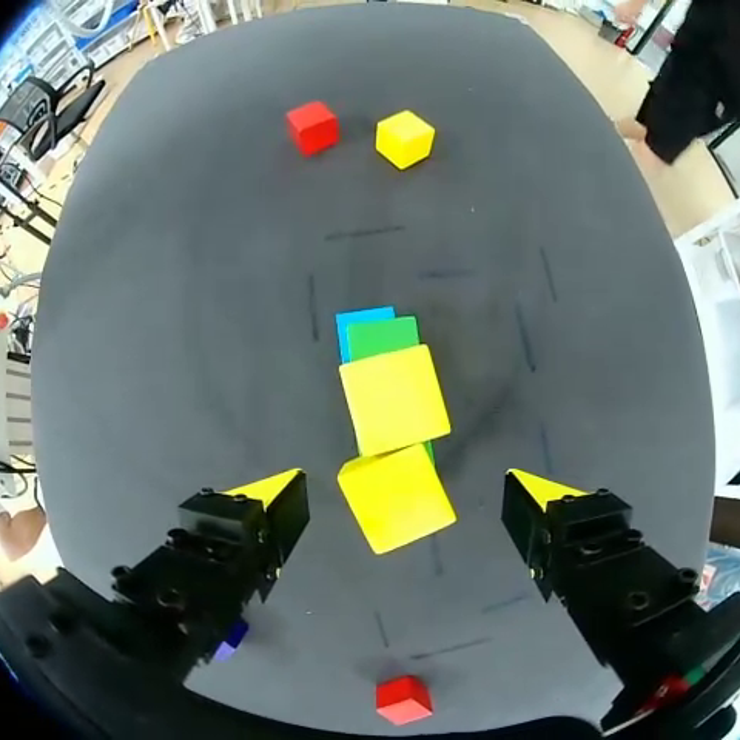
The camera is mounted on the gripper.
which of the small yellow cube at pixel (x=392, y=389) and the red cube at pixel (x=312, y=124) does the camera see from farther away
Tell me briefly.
The red cube is farther.
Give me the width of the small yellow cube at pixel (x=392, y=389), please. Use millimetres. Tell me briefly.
I'd estimate 29 mm.
